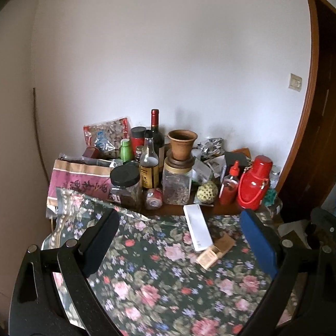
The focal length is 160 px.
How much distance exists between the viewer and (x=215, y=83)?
590mm

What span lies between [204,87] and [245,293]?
741 mm

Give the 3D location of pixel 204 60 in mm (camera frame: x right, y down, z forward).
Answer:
(142, -446, 534)

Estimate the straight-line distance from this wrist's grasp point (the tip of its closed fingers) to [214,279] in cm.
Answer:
32.3

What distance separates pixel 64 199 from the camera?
1.439ft

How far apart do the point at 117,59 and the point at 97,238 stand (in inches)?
27.66

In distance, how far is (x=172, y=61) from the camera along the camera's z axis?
0.546 meters

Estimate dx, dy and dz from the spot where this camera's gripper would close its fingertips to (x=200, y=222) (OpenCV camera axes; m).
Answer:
(0.086, 0.129, 0.314)

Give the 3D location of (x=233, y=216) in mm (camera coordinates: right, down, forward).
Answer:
(215, 161, 475)

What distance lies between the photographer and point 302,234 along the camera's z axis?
103.3 cm

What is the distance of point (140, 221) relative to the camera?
477mm

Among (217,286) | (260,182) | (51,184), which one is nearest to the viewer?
(217,286)

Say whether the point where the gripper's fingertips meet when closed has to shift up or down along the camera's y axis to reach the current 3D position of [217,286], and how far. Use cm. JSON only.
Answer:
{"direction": "down", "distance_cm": 25.9}

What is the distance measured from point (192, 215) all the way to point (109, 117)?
1.851 ft

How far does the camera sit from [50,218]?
0.421m

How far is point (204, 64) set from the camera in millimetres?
545

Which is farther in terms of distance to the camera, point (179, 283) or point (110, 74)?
point (110, 74)

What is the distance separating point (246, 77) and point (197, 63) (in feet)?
0.739

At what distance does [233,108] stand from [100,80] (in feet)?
2.042

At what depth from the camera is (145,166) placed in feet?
1.758

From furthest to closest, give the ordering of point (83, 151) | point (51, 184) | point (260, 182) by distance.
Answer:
point (83, 151) > point (51, 184) > point (260, 182)

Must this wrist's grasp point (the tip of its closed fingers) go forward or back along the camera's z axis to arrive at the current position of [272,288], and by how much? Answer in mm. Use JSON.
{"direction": "back", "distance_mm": 92}

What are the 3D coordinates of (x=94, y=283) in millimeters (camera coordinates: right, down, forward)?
(-192, 290, 292)

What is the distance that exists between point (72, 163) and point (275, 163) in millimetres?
1054

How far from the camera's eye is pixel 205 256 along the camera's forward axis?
347 millimetres

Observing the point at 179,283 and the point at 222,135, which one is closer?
the point at 179,283

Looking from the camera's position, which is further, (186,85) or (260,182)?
(186,85)
